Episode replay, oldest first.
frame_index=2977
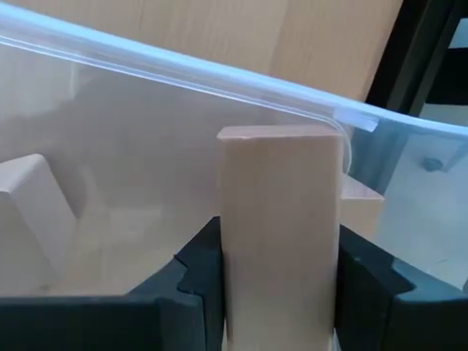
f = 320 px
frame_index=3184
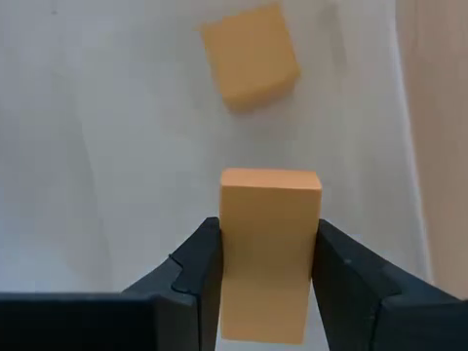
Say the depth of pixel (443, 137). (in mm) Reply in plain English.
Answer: I'd say 150 mm.
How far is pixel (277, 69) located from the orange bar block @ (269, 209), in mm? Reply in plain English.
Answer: Straight line: 71 mm.
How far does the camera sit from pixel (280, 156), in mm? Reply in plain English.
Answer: Around 158 mm.
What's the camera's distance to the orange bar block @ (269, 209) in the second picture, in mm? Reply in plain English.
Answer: I'd say 87 mm.
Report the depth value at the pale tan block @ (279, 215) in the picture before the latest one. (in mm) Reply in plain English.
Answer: It's roughly 67 mm from the lens.
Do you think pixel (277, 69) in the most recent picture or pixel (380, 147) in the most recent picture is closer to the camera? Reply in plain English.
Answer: Pretty sure it's pixel (277, 69) in the most recent picture.
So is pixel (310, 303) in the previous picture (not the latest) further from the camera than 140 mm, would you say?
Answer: Nope
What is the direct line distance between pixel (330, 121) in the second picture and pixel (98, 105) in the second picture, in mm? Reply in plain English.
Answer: Somewhere around 118 mm.
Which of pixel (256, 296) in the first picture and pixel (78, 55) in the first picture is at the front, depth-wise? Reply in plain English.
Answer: Pixel (256, 296) in the first picture is in front.
